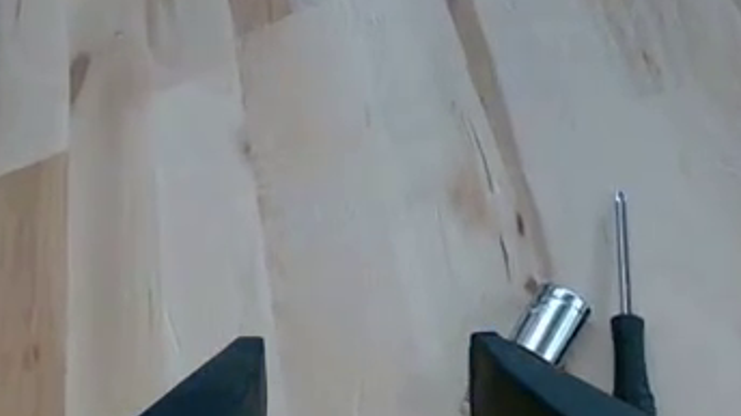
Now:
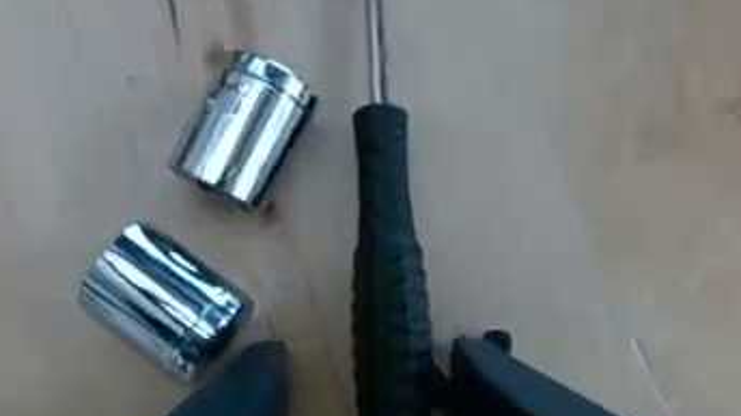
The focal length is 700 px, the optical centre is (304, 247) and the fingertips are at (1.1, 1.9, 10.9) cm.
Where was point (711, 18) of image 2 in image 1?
out of view
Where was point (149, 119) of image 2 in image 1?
[494, 317]
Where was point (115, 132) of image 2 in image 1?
[475, 323]
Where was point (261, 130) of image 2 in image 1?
[559, 326]
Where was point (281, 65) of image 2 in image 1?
[571, 292]
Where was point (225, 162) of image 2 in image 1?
[538, 342]
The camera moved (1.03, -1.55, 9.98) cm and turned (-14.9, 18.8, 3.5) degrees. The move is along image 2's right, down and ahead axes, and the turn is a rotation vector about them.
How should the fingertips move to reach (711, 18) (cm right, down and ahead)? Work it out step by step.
Match in image 1: out of view, so can't triangulate
Depth by eye ≈ 11.0 cm
Right of the camera = (x - centre x) · depth / focal length = (711 - 304) · 11.0 / 700 = 6.4 cm
Down from the camera = (y - centre y) · depth / focal length = (18 - 247) · 11.0 / 700 = -3.6 cm
Offset = (right, down, depth) - fingertips = (6.4, -3.6, 11.0) - (1.1, 1.9, 10.9) = (5.3, -5.5, 0.1) cm
Between the fingers? no
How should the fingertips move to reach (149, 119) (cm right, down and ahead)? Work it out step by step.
Match in image 1: (494, 317)
Lens distortion: small
Without the rotation = (494, 317) rotated by (14.9, -18.8, -3.5) degrees = (258, 128)
Shift in x = 258 - 149 = 109 px
Pixels from centre = 258 - 304 = -46 px
Depth = (focal length · move right - pixels from centre · move ahead) / shift = (700 · 1.03 - (-46) · 9.98) / 109 = (721 - (-459.08)) / 109 = 1180.08 / 109 = 10.8 cm
Right of the camera = (x - centre x) · depth / focal length = (149 - 304) · 10.8 / 700 = -2.4 cm
Down from the camera = (y - centre y) · depth / focal length = (119 - 247) · 10.8 / 700 = -2.0 cm
Offset = (right, down, depth) - fingertips = (-2.4, -2.0, 10.8) - (1.1, 1.9, 10.9) = (-3.5, -3.9, -0.1) cm
Between the fingers? no
